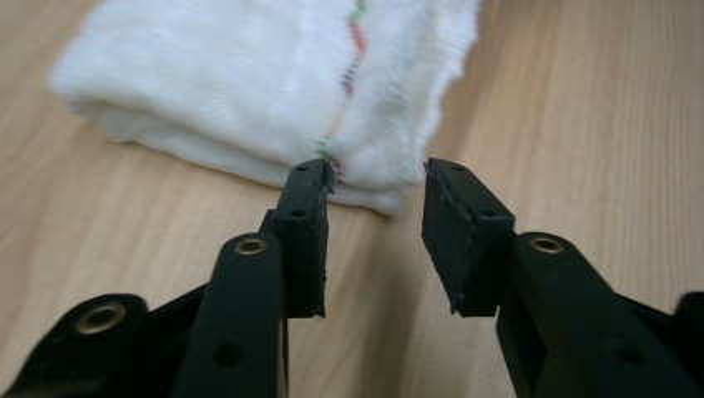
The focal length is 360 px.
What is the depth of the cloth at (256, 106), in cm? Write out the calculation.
Actual size ~ 12.5 cm
Endpoints: (68, 106), (439, 106)
Apparent size = 439 - 68 = 371 px
Distance = focal length * actual size / apparent size = 360 * 12.5 / 371 = 12.1 cm
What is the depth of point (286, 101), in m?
0.119
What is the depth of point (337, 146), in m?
0.101
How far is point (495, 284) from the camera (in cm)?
7.6
